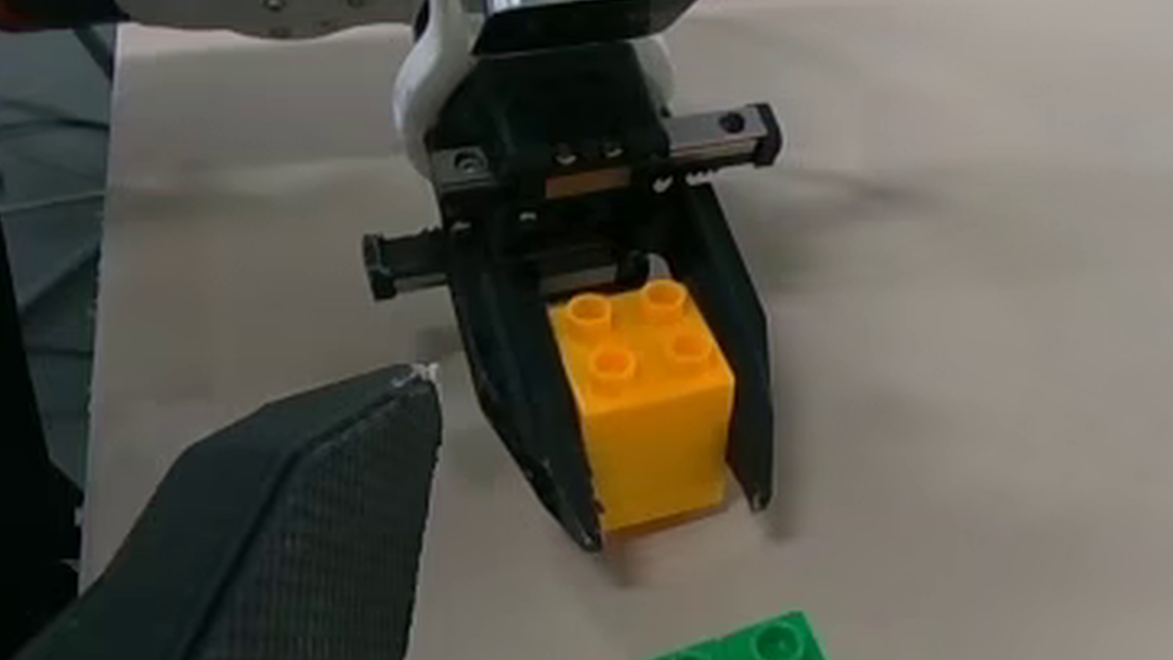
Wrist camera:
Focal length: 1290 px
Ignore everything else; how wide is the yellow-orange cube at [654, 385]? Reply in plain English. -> The width of the yellow-orange cube at [654, 385] is 3.0 centimeters.
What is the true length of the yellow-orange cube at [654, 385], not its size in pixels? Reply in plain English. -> The true length of the yellow-orange cube at [654, 385], not its pixel size, is 4.8 centimeters.
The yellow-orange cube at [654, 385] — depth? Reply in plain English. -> In this image, the depth of the yellow-orange cube at [654, 385] is roughly 25.0 centimeters.
